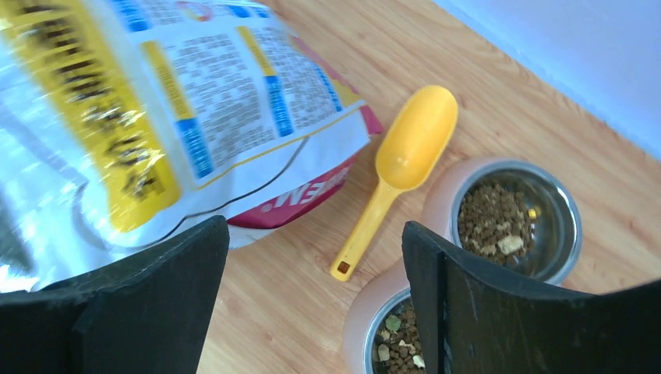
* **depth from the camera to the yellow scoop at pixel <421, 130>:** 34.3 cm
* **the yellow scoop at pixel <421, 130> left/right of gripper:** right
